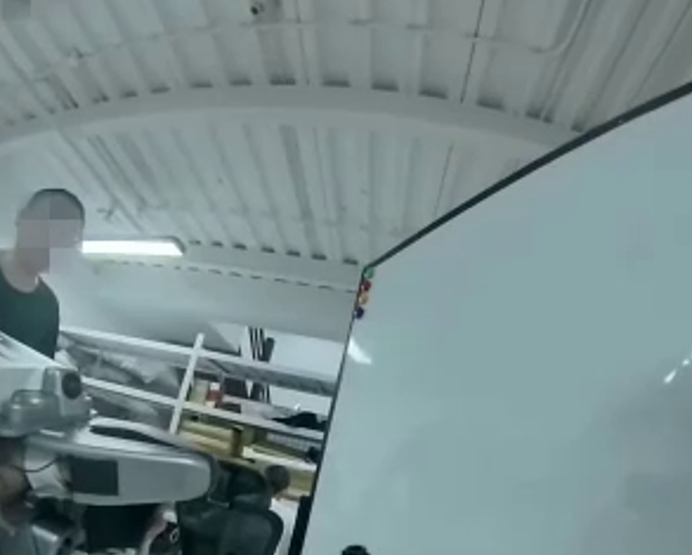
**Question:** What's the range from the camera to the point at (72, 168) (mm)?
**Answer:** 2536 millimetres

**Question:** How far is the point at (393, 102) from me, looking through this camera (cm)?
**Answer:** 166.3 centimetres

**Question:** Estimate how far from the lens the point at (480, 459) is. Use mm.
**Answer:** 374 millimetres

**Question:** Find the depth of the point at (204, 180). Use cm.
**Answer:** 253.6 centimetres

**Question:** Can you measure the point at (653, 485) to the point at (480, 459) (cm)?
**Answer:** 20.3 centimetres

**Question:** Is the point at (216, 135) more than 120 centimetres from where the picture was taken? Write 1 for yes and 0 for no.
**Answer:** 1

